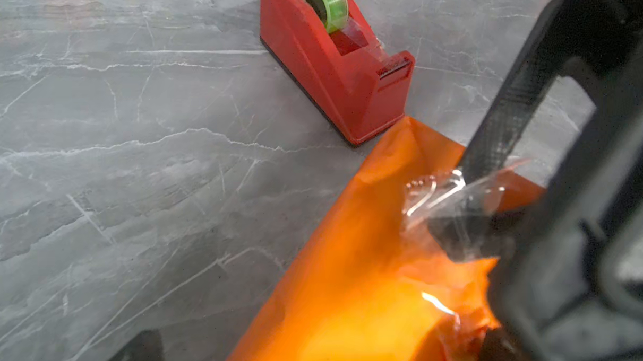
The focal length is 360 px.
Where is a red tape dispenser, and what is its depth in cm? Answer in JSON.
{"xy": [317, 34], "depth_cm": 27.8}
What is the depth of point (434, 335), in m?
0.10
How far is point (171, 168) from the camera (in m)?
0.26
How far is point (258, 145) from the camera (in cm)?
28.2
